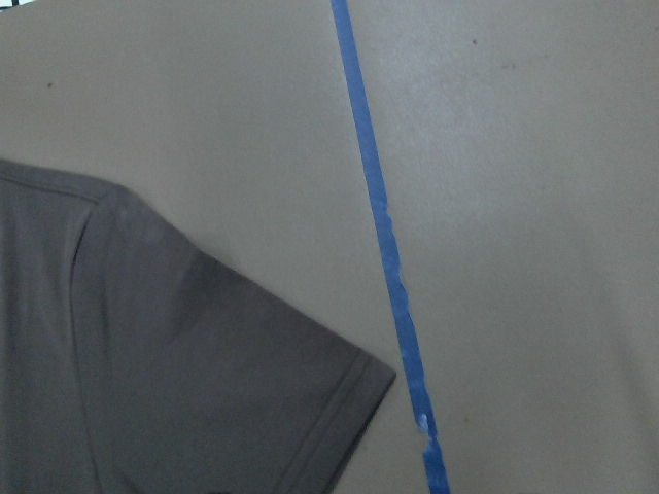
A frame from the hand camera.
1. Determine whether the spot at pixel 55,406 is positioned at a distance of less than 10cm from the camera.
No
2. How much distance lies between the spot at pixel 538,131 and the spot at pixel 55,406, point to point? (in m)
0.324m
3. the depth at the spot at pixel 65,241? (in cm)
30.8cm
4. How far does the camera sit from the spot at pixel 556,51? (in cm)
27.9cm
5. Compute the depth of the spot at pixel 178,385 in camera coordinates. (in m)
0.274m
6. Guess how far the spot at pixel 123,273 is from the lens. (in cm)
29.6cm
